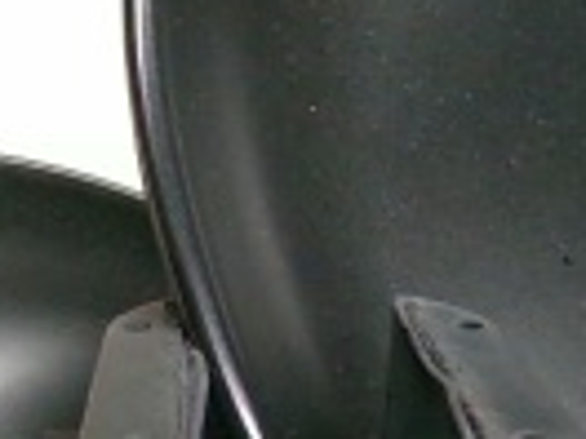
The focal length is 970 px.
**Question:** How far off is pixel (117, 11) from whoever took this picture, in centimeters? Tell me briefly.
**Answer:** The estimated depth of pixel (117, 11) from the camera is 31 cm.

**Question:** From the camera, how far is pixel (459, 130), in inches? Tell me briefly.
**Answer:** Measured from the camera, pixel (459, 130) is 6 in away.

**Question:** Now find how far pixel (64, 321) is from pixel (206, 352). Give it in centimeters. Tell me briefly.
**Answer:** The distance from pixel (206, 352) to pixel (64, 321) is 11 cm.

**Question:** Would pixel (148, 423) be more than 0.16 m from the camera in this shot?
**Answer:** No.

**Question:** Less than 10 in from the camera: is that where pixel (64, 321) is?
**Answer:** Yes.

